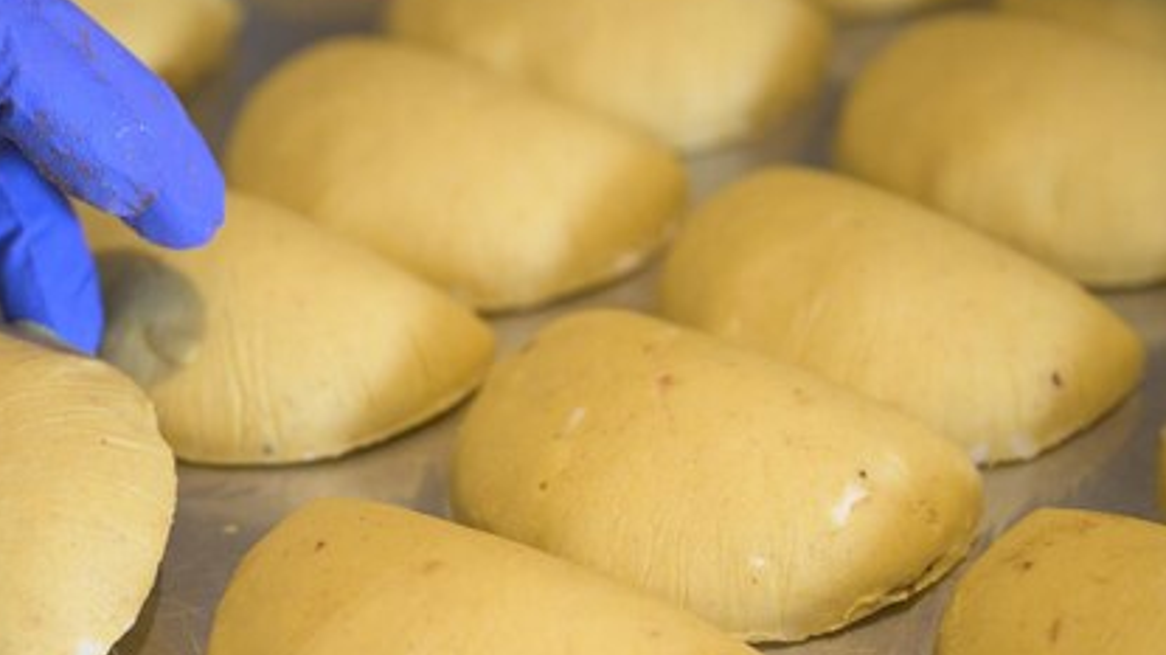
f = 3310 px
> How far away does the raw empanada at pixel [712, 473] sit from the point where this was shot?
70.4 centimeters
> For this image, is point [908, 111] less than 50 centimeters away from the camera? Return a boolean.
False
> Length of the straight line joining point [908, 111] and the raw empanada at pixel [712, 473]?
16.7 centimeters
